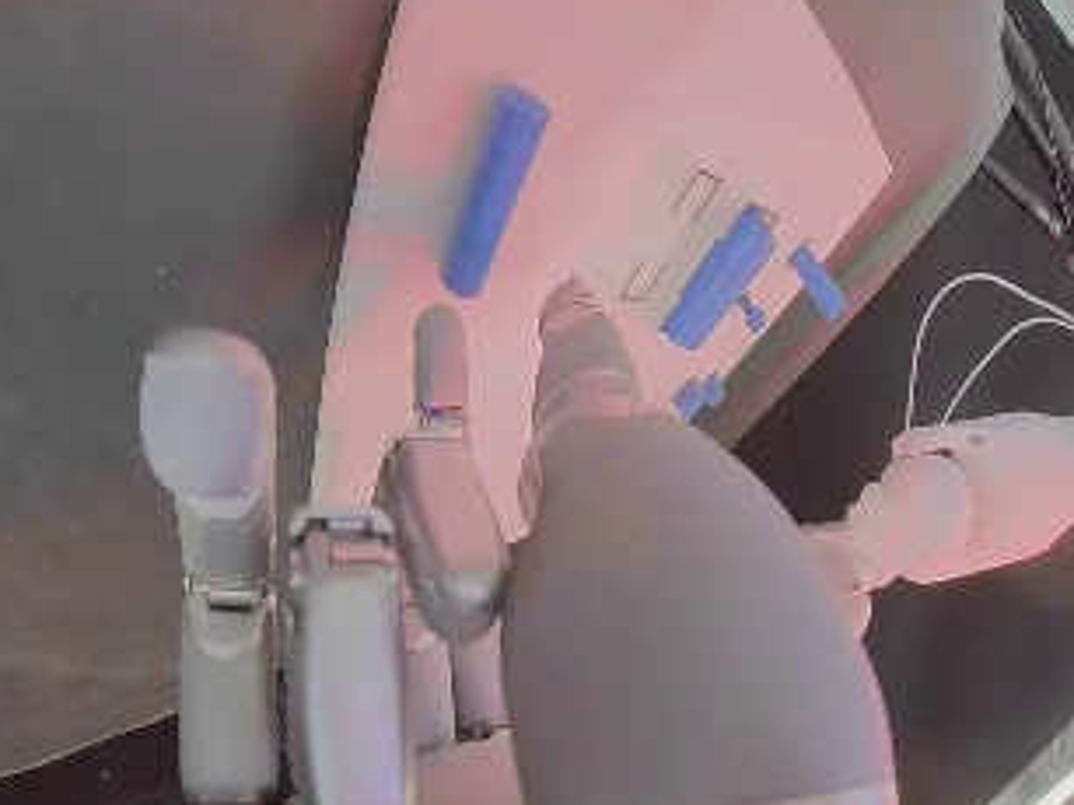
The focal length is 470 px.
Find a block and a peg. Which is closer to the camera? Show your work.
Block: pixel (722, 271), depth ≈ 19.1 cm
Peg: pixel (491, 190), depth ≈ 11.2 cm
Depths: 11.2 < 19.1
Closer: peg
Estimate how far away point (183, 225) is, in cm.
8.9
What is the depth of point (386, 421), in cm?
18.7
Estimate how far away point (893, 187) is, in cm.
30.5
